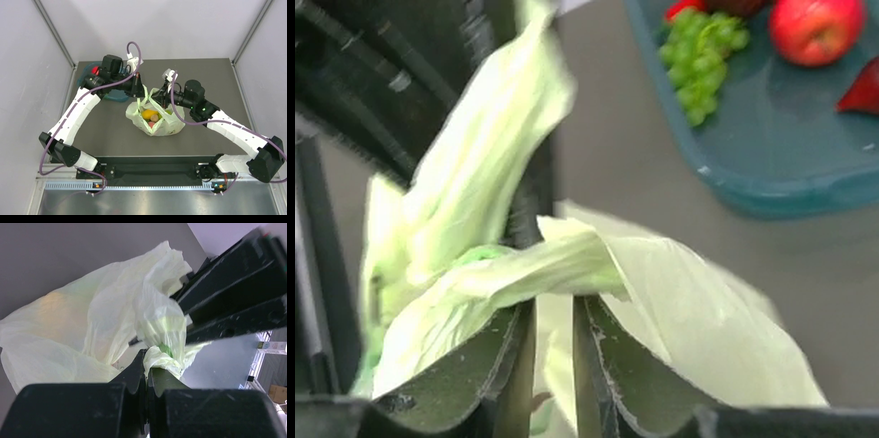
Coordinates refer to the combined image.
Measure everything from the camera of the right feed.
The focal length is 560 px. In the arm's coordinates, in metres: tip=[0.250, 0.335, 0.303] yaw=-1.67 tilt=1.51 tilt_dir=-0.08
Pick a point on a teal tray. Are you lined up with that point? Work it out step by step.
Teal tray: at (796, 197)
Spot straight below the gripper: (553, 295)
Error right in the image ≈ 0.126 m
Error up in the image ≈ 0.169 m
Image right, in the arm's axes = (cos(yaw), sin(yaw)) = (cos(-1.67), sin(-1.67)) = (-0.099, -0.995)
Image up, in the arm's axes = (-sin(yaw), cos(yaw)) = (0.995, -0.099)
Move = error right × image right + error up × image up = 0.126 × (-0.099, -0.995) + 0.169 × (0.995, -0.099) = (0.156, -0.142) m
Goal = tip + move = (0.250, 0.335) + (0.156, -0.142) = (0.406, 0.193) m
Length of the move = √(0.156² + (-0.142)²) = 0.211 m
Lined up (within 0.02 m)? 0.211 ≥ 0.02, so no
